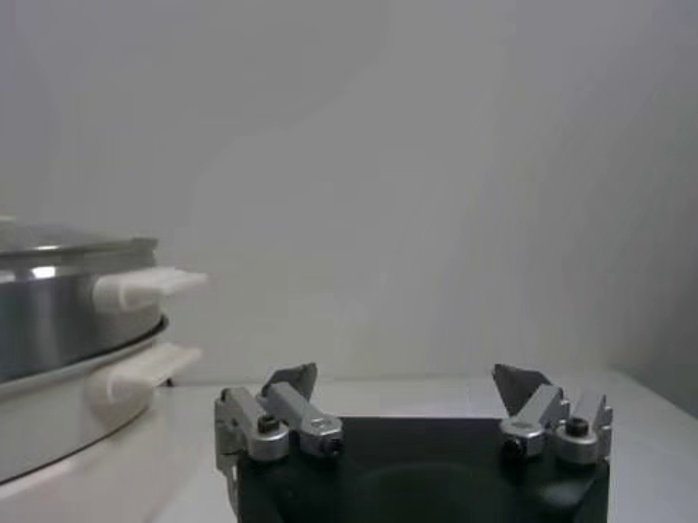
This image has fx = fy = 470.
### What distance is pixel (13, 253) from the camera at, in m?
I'd estimate 0.274 m.

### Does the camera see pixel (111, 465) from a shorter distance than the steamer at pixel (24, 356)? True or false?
False.

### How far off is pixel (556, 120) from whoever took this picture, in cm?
61.6 cm.

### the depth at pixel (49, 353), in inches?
Approximately 11.4 in.

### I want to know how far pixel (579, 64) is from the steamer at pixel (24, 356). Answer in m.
Estimated: 0.674 m.

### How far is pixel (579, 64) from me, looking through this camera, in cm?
The camera is 60.5 cm from pixel (579, 64).

